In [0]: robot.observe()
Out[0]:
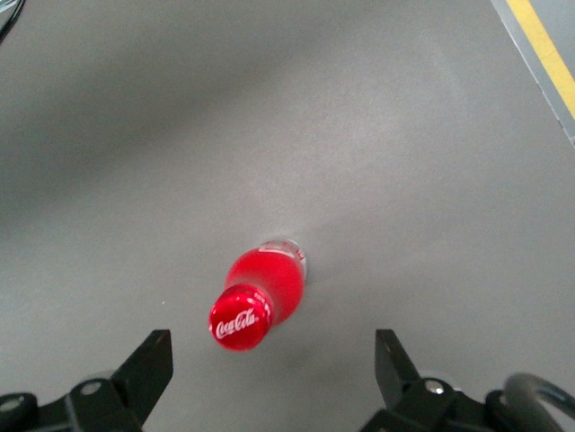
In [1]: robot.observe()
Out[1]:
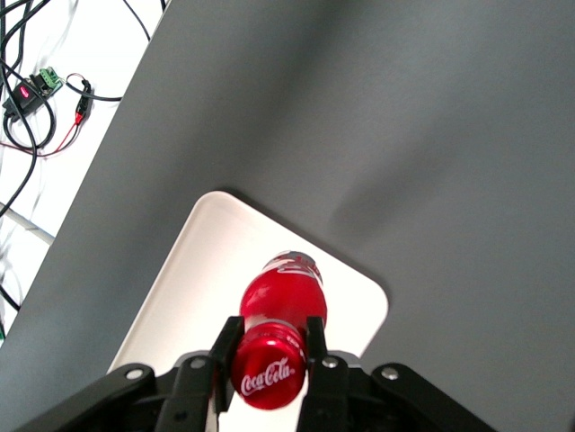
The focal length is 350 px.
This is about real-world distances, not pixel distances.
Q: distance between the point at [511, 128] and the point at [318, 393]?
39.6 cm.
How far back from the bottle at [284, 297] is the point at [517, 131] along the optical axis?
20.4 cm.
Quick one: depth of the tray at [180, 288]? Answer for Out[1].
44.7 cm.
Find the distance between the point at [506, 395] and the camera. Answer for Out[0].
8.9 cm.
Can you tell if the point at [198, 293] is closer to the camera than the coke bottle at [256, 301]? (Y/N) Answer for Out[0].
N.
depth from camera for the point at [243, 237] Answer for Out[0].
33.7 cm.
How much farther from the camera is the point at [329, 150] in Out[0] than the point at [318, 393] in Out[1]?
24.3 cm.
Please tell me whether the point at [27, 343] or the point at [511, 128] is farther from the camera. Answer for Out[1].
The point at [27, 343].
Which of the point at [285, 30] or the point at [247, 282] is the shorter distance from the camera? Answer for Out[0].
The point at [247, 282].
